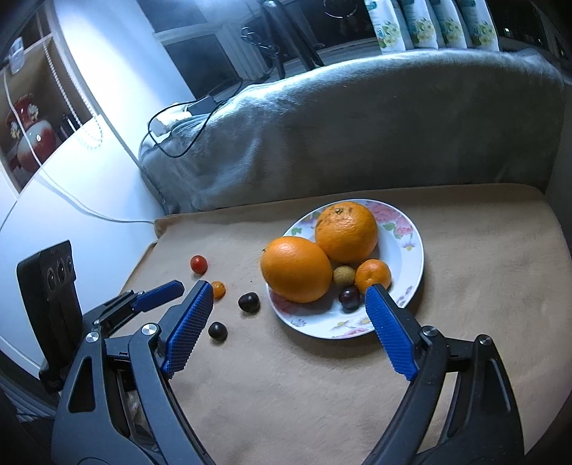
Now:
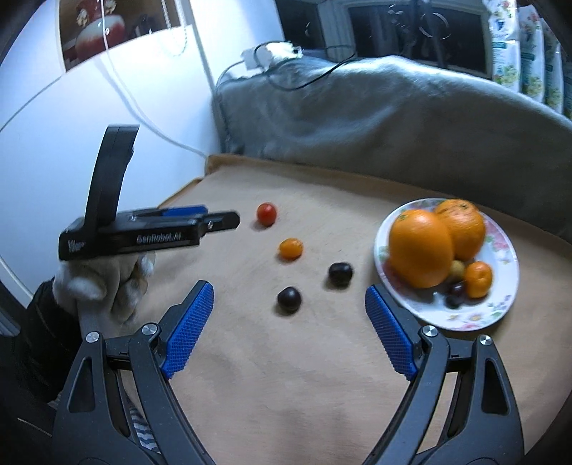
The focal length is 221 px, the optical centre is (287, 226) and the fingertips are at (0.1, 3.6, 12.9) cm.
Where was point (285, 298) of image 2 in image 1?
[214, 332]
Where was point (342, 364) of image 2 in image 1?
[258, 375]
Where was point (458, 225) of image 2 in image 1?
[331, 234]
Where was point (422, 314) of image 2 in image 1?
[303, 329]
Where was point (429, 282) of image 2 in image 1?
[310, 296]
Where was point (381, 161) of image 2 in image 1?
[272, 187]
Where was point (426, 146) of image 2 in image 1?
[299, 160]
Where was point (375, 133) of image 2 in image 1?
[254, 167]
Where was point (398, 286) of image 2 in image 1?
[284, 306]
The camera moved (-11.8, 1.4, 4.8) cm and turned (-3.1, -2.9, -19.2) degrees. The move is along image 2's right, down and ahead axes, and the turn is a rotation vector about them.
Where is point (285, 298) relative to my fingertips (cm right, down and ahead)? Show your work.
Same point in image 1: (214, 332)
Lens distortion: too large to triangulate
Depth by eye ≈ 20.7 cm
Right of the camera ≈ -0.2 cm
Down from the camera ≈ 7.1 cm
Offset = (right, down, depth) - fingertips = (-0.2, 7.1, 20.7) - (0.1, 3.6, 12.9) = (-0.3, 3.5, 7.8) cm
Between the fingers? no
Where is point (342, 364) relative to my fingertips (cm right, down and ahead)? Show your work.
Same point in image 1: (258, 375)
Lens distortion: too large to triangulate
Depth by eye ≈ 15.8 cm
Right of the camera ≈ 4.7 cm
Down from the camera ≈ 11.9 cm
Offset = (right, down, depth) - fingertips = (4.7, 11.9, 15.8) - (0.1, 3.6, 12.9) = (4.6, 8.3, 2.9) cm
Between the fingers? no
